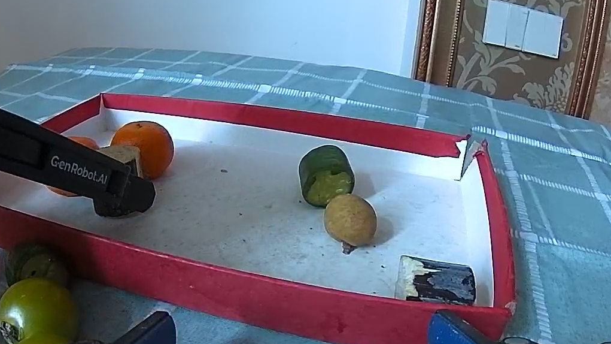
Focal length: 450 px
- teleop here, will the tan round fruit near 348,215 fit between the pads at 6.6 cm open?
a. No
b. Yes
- b.
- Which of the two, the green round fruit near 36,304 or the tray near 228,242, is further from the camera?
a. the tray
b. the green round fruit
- a.
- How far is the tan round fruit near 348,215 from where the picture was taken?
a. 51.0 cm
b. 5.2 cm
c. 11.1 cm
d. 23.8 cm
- d.
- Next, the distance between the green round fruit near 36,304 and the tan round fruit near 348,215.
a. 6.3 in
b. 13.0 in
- a.
